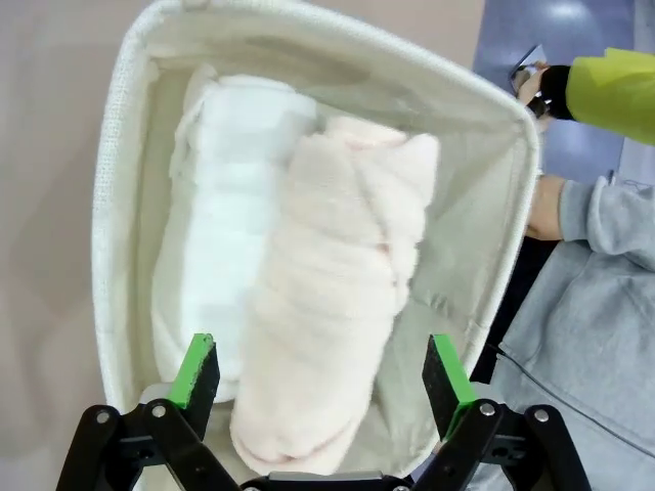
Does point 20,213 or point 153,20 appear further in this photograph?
point 20,213

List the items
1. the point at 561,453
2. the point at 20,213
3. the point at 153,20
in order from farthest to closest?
the point at 20,213 > the point at 153,20 > the point at 561,453

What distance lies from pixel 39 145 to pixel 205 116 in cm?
13.6

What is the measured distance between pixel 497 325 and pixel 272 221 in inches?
17.26

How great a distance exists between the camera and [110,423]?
7.9 centimetres

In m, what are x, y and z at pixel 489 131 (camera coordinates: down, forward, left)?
(-0.078, 0.214, -0.103)

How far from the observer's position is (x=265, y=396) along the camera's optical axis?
0.19 m

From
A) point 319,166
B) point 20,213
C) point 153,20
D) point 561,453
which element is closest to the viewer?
point 561,453

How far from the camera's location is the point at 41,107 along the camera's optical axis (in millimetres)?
183

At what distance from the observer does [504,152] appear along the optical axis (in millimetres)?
212

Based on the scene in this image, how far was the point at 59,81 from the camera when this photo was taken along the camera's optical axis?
0.600ft

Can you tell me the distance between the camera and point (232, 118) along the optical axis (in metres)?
0.17

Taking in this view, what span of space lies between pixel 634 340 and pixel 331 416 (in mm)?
409

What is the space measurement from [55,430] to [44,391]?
0.160ft

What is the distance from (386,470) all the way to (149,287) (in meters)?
0.23

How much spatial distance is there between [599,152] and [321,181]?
2.60 meters

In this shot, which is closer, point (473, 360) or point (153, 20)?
point (153, 20)

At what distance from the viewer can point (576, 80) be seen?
1.14m

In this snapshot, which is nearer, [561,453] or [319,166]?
[561,453]

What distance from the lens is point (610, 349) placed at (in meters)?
0.36

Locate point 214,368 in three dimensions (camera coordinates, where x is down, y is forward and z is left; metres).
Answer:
(0.042, 0.125, 0.041)

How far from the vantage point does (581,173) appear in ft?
6.21

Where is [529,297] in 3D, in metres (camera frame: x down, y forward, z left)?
(0.064, 0.478, -0.288)
